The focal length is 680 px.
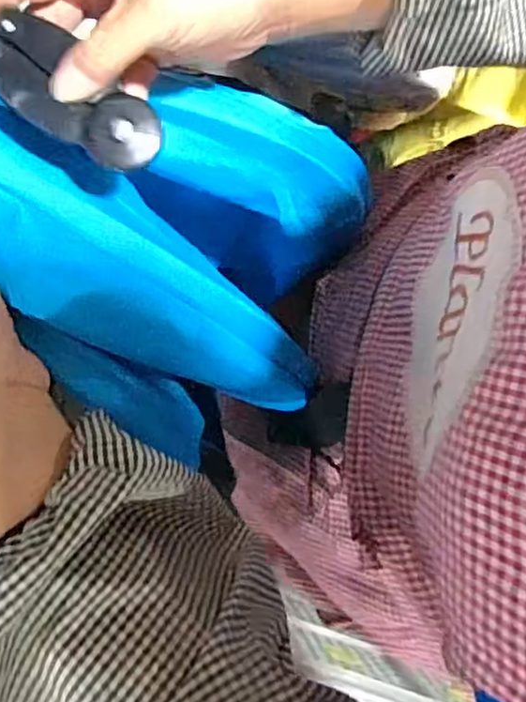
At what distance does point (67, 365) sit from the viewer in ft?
1.024

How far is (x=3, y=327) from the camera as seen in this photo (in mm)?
276

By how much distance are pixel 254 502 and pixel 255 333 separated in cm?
31.7

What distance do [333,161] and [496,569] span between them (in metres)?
0.257

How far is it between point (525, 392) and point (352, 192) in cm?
23.7

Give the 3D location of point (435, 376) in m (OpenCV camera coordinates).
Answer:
(0.070, 0.009, 0.302)

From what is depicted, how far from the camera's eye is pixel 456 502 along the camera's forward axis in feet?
0.815

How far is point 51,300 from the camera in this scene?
291 millimetres

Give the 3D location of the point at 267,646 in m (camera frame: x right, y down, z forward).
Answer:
(-0.001, 0.119, 0.304)

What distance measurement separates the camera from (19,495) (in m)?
0.267

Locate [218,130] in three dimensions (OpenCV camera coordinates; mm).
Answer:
(-24, -118, 349)

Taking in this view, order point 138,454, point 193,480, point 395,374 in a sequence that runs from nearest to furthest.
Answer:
point 138,454 → point 193,480 → point 395,374

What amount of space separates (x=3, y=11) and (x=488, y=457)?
25.7 centimetres

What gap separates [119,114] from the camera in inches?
11.03

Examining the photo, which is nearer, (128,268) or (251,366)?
(128,268)

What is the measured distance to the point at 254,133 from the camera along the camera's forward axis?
360 mm

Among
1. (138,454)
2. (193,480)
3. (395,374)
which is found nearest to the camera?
(138,454)

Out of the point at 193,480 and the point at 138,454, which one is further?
the point at 193,480

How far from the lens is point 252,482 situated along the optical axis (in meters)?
0.655

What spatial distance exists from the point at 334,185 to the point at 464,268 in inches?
5.71

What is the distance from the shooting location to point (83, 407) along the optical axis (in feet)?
1.057

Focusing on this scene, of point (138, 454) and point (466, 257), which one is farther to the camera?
point (466, 257)

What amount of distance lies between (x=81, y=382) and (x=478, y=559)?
180mm
